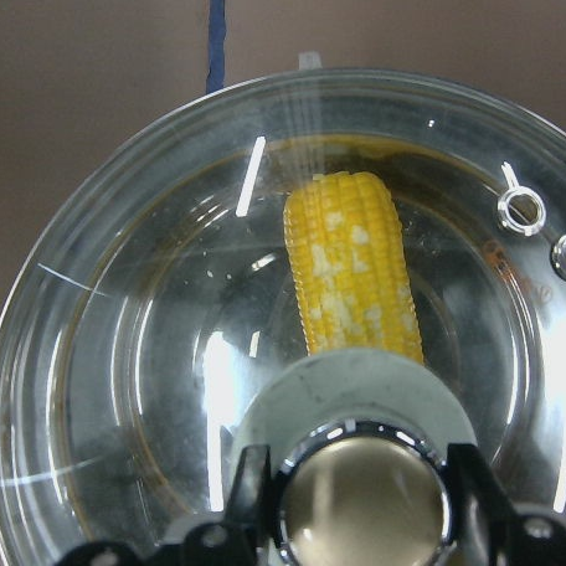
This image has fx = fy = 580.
Operator: Distance, please: fingertips to the corn at pixel 341,221.
A. 10.6cm
B. 6.4cm
Robot: A
